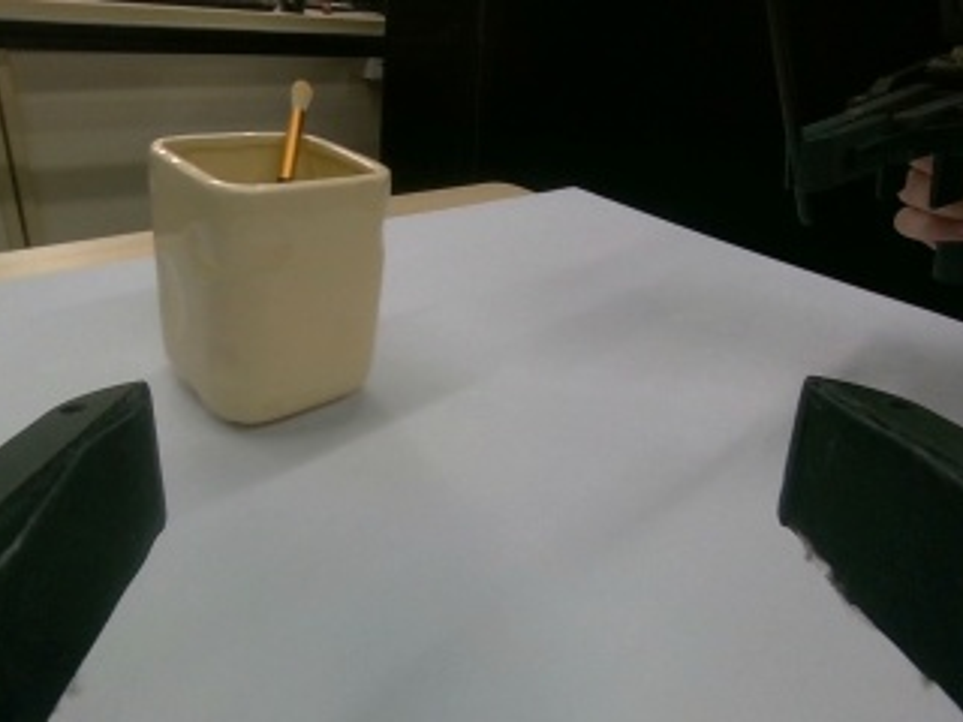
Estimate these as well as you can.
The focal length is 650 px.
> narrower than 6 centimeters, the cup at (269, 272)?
No.
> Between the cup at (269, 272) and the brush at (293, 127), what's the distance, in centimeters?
9.5 centimeters.
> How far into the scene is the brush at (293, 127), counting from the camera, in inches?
12.0 inches.
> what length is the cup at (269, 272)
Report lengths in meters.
0.136 meters.
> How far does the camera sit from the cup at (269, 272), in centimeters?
24.6 centimeters.
